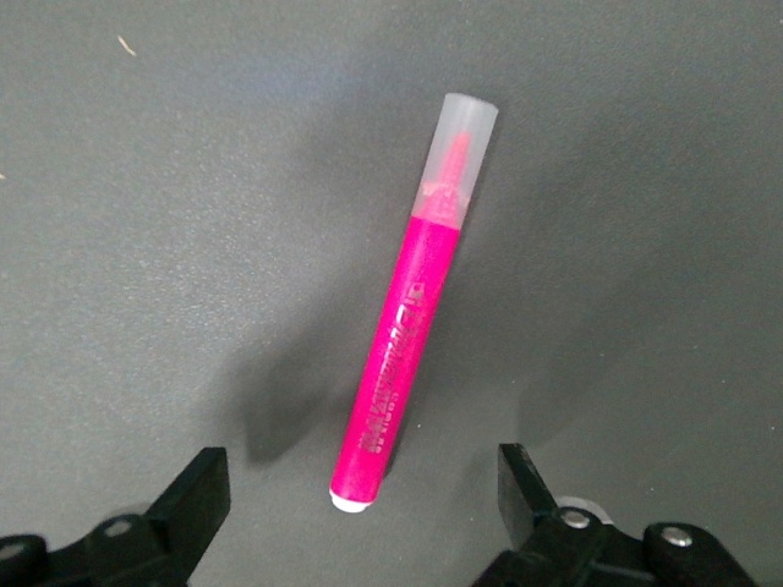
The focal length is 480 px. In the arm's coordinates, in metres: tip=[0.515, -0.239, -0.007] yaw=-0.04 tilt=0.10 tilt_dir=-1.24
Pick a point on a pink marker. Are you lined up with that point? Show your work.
Pink marker: pixel (410, 329)
Going straight down, the gripper lands at: (365, 477)
Error right in the image ~ 0.016 m
Error up in the image ~ 0.055 m
Image right, in the arm's axes = (cos(yaw), sin(yaw)) = (cos(-0.04), sin(-0.04)) = (0.999, -0.040)
Image up, in the arm's axes = (-sin(yaw), cos(yaw)) = (0.040, 0.999)
Move = error right * image right + error up * image up = 0.016 * (0.999, -0.040) + 0.055 * (0.040, 0.999) = (0.018, 0.054) m
Goal = tip + move = (0.515, -0.239) + (0.018, 0.054) = (0.533, -0.185) m
Distance to move = sqrt(0.018**2 + 0.054**2) = 0.057 m
Lined up (within 0.02 m)? 0.057 >= 0.02, so no
